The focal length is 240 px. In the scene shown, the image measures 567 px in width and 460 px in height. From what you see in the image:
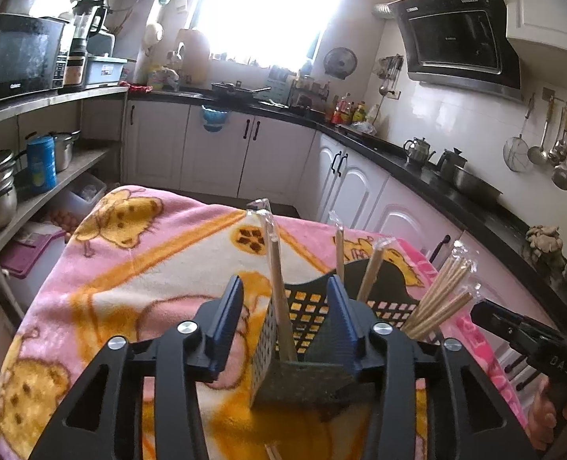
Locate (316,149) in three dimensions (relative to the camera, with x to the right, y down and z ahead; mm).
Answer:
(208, -514, 1488)

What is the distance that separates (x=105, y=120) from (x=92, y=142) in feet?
0.530

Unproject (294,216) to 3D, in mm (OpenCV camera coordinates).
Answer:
(77, -94, 1674)

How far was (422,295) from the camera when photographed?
1.455ft

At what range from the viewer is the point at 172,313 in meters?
0.267

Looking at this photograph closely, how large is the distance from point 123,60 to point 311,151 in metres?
1.358

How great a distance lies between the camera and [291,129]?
1464 mm

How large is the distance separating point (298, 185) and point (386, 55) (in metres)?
1.436

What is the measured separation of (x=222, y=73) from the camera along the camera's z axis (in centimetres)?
162.4

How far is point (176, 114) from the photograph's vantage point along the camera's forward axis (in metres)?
1.249

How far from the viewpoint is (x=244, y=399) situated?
0.206m

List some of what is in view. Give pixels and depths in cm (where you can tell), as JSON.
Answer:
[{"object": "kettle", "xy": [418, 153], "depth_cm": 96.8}, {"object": "glossy black countertop", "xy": [398, 162]}, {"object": "holder", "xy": [304, 327], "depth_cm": 23.8}]

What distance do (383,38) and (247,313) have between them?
95.92 inches

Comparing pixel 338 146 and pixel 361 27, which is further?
pixel 361 27

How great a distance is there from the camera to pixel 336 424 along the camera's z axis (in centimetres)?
19.7

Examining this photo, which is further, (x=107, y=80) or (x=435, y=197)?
(x=107, y=80)

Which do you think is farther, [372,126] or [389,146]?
[372,126]

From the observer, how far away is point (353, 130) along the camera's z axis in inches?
46.68
